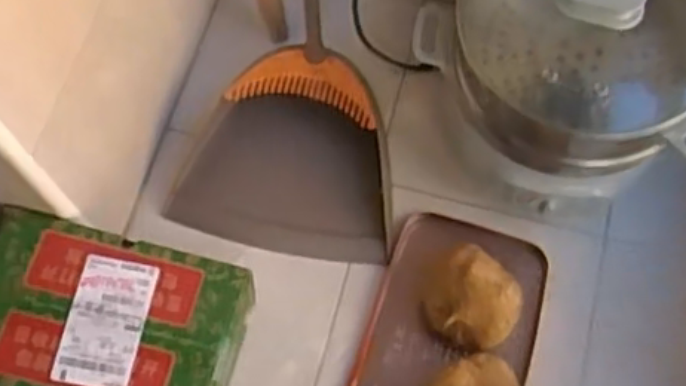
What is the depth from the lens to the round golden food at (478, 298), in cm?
99.6
